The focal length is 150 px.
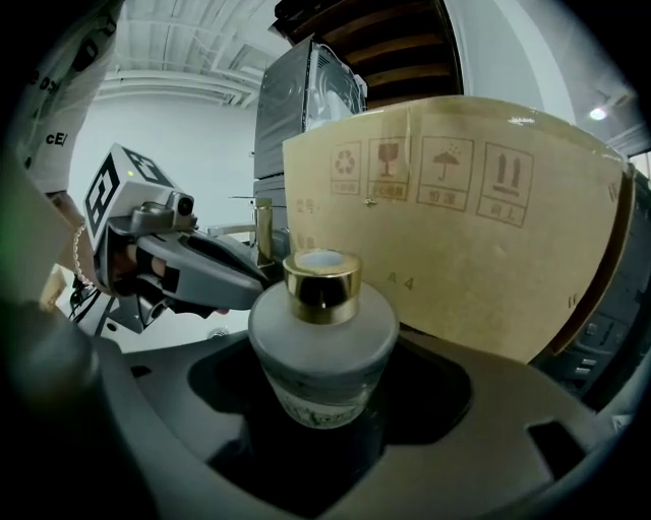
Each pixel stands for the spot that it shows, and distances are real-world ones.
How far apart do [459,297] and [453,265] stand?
0.041 meters

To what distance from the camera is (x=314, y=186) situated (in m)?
0.238

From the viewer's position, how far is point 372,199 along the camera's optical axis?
180 mm

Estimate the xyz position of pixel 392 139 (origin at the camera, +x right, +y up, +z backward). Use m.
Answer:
(0.071, 0.128, -0.137)

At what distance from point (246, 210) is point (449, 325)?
2625 mm

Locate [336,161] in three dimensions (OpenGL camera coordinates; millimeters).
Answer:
(13, 134, -195)

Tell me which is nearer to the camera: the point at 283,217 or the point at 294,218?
the point at 294,218

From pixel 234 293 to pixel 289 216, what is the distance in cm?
25.1

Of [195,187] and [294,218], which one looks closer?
[294,218]

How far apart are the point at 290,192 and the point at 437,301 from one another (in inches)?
12.11

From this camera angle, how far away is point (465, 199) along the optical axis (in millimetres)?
113

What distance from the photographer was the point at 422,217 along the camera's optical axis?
0.484ft

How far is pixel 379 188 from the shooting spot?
0.168 m

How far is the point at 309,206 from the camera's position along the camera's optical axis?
0.861 feet

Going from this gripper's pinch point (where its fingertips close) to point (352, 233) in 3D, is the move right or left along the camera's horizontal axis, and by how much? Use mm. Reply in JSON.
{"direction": "right", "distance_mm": 43}

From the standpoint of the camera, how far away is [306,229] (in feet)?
0.941

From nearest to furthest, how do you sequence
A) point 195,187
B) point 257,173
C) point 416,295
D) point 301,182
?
1. point 416,295
2. point 301,182
3. point 257,173
4. point 195,187

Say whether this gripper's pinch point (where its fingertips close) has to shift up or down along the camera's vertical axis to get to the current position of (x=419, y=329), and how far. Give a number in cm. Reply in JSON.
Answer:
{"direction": "down", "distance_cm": 5.2}

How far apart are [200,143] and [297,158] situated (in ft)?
7.849

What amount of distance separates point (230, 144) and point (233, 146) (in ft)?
0.178

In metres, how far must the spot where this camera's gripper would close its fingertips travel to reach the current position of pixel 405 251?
0.136

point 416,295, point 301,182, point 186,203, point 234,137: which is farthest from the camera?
point 234,137

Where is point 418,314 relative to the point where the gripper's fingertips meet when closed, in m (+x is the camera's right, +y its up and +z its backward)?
(0.133, -0.025, -0.080)

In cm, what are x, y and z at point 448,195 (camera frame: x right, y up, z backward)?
(11.9, 6.1, -12.3)

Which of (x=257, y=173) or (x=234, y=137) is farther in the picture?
(x=234, y=137)

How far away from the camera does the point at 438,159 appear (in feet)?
0.379

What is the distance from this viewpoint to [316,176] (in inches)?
8.99
